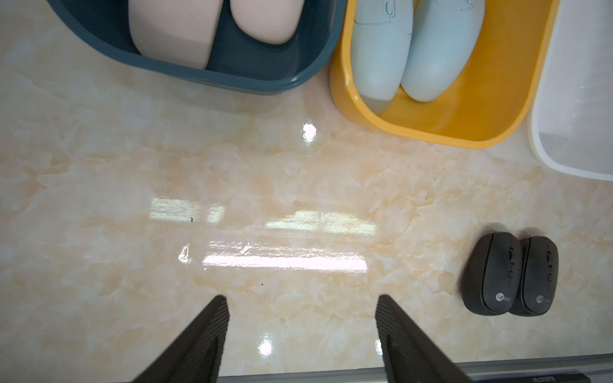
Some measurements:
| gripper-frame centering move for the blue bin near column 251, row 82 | Left by 32 millimeters, up by 82 millimeters. |
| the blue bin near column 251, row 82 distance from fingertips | 120 millimeters. |
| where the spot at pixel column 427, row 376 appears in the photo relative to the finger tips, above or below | Below. |
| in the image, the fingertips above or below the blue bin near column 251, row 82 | Below. |
